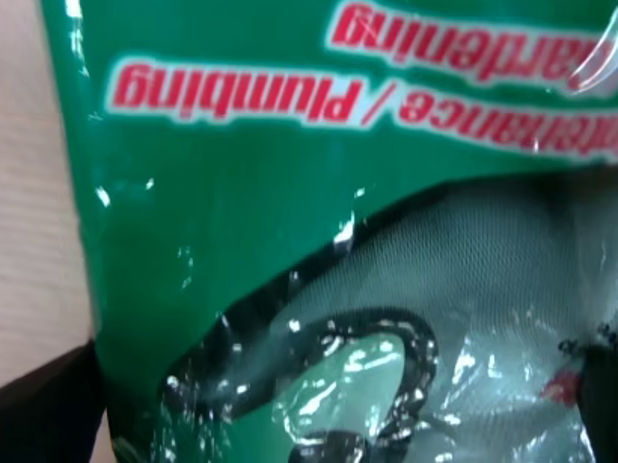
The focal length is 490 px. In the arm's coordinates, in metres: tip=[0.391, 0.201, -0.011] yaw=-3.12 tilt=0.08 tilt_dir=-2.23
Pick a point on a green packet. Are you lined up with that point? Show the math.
Green packet: at (449, 133)
Going straight down, the gripper lands at: (342, 369)
Offset right in the picture ~ 0.017 m
Offset up in the picture ~ 0.048 m
Picture right, in the arm's axes = (cos(yaw), sin(yaw)) = (cos(-3.12), sin(-3.12)) = (-1.000, -0.022)
Picture up, in the arm's axes = (-sin(yaw), cos(yaw)) = (0.022, -1.000)
Move = offset right * picture right + offset up * picture up = 0.017 * (-1.000, -0.022) + 0.048 * (0.022, -1.000) = (-0.016, -0.048) m
Target = tip + move = (0.391, 0.201) + (-0.016, -0.048) = (0.375, 0.153) m
Length of the move = sqrt((-0.016)**2 + (-0.048)**2) = 0.051 m
Lined up (within 0.02 m)? 0.051 >= 0.02, so no
